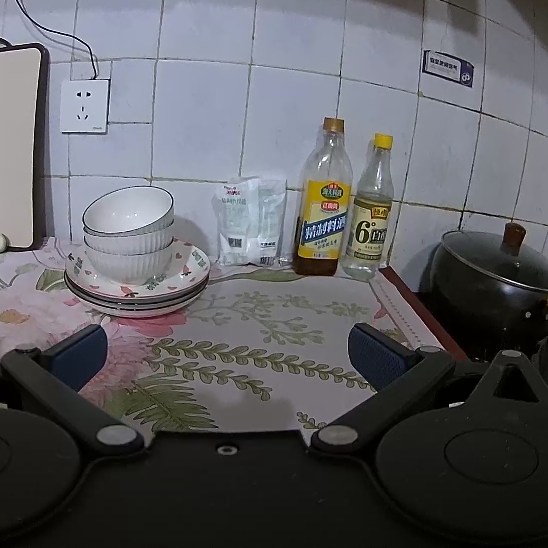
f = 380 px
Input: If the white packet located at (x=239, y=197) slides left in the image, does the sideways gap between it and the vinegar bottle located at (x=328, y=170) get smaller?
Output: no
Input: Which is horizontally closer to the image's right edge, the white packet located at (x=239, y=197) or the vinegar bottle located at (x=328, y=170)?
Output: the vinegar bottle
